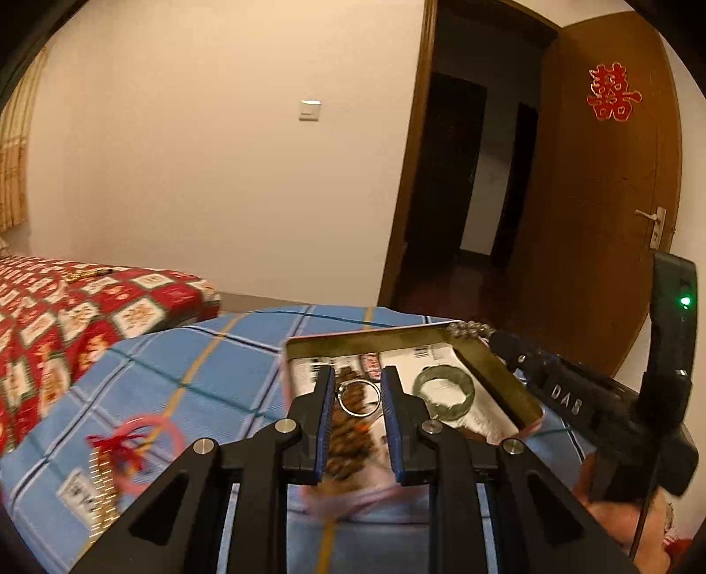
Operator: The spot at (x=500, y=176) — depth in centimeters?
Robot: 247.2cm
Operator: What distance is the spot at (x=468, y=121) from the camera at in centimeters?
Robot: 220.2cm
Operator: Would you say the spot at (x=443, y=441) is behind the spot at (x=201, y=353), depth-wise, from the camera's view? Answer yes or no.
Robot: no
